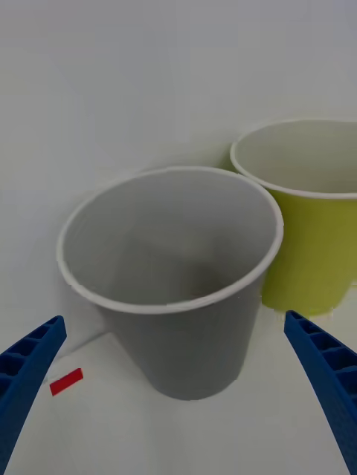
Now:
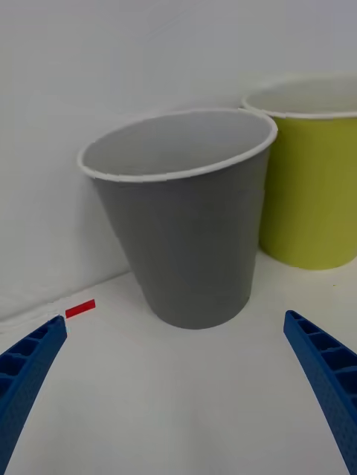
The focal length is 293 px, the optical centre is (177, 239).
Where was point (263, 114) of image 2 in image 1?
[260, 187]
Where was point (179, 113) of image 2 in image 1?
[163, 172]
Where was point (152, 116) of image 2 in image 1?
[133, 176]
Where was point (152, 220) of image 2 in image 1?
[154, 335]
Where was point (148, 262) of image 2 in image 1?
[146, 357]
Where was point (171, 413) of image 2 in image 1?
out of view
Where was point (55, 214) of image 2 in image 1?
[30, 291]
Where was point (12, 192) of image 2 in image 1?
out of view
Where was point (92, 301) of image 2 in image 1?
[79, 371]
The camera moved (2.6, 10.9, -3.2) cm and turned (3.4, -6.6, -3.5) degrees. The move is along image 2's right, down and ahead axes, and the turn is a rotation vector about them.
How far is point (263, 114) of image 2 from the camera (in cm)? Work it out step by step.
Match in image 1: (260, 187)
Lens distortion: small
With the camera's turn undone = (260, 187) rotated by (-3.4, 6.6, 3.5) degrees = (300, 209)
Parallax in y = 209 − 114 = 95 px
Pixels from centre = 209 − 239 = -30 px
Depth = (focal length × move down − pixels from centre × move ahead) ÷ parallax = (293 × 10.9 − (-30) × (-3.2)) ÷ 95 = (3193.7 − 96) ÷ 95 = 3097.7 ÷ 95 = 32.6 cm
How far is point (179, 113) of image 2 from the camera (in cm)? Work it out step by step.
Match in image 1: (163, 172)
Lens distortion: small
With the camera's turn undone = (163, 172) rotated by (-3.4, 6.6, 3.5) degrees = (200, 190)
Parallax in y = 190 − 113 = 77 px
Pixels from centre = 190 − 239 = -49 px
Depth = (focal length × move down − pixels from centre × move ahead) ÷ parallax = (293 × 10.9 − (-49) × (-3.2)) ÷ 77 = (3193.7 − 156.8) ÷ 77 = 3036.9 ÷ 77 = 39.4 cm
